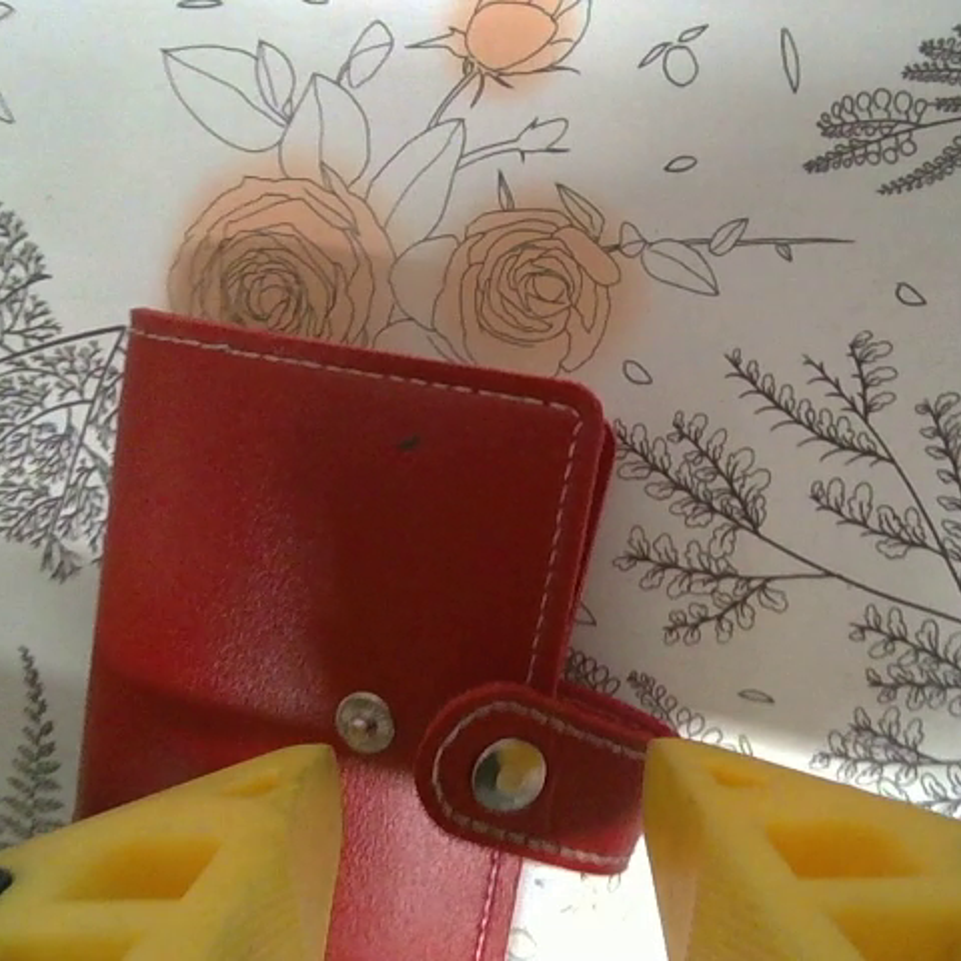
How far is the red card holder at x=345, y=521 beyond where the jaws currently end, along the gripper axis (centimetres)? 2.3 centimetres
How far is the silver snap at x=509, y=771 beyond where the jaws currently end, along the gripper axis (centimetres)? 0.6 centimetres
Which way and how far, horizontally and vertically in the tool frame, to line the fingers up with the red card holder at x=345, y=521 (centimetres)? Left: 1.9 centimetres / up: 2.3 centimetres
